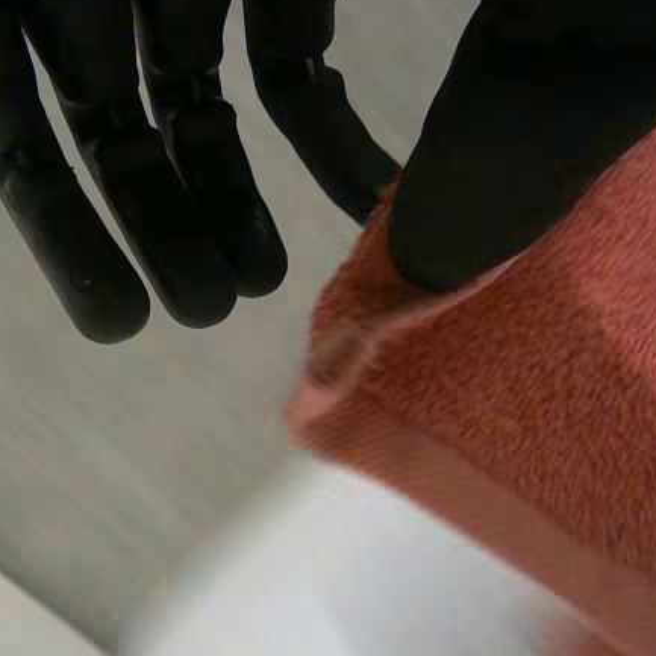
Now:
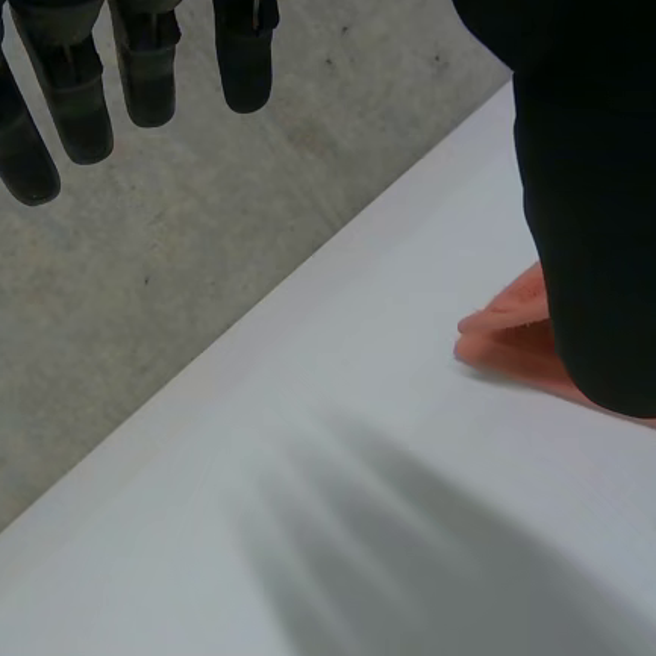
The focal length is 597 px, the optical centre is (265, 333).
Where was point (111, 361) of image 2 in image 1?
[267, 427]
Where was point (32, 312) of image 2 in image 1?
[185, 382]
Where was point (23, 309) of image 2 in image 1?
[176, 380]
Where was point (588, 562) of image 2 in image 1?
out of view
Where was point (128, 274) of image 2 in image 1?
[280, 334]
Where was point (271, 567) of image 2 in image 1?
out of view
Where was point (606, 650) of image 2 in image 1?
out of view
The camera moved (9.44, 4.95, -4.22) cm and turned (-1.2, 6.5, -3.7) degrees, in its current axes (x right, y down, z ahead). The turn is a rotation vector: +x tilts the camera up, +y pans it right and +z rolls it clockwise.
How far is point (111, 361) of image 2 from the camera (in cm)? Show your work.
Match in image 1: (267, 427)
Lens distortion: small
Corrected for the turn = (267, 427) rotated by (1.2, -6.5, 3.7) degrees = (193, 413)
Shift in x = 193 - 111 = 82 px
Pixels from centre = 193 - 265 = -72 px
Depth = (focal length * move right - pixels from centre * move ahead) / shift = (597 * 9.44 - (-72) * (-4.22)) / 82 = (5635.68 - 303.84) / 82 = 5331.84 / 82 = 65.0 cm
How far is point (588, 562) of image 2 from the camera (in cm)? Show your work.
Match in image 1: out of view, so can't triangulate
Estimated depth: about 18.2 cm
